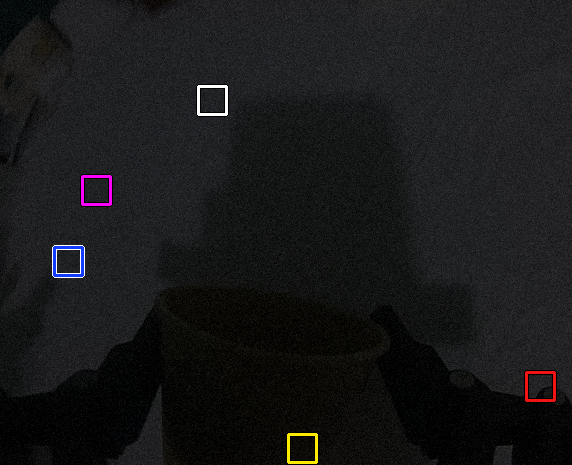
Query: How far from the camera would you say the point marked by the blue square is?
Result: 22.6 cm
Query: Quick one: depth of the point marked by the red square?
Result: 10.5 cm
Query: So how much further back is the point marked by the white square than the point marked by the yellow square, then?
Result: 16.0 cm
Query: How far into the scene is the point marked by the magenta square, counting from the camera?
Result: 24.3 cm
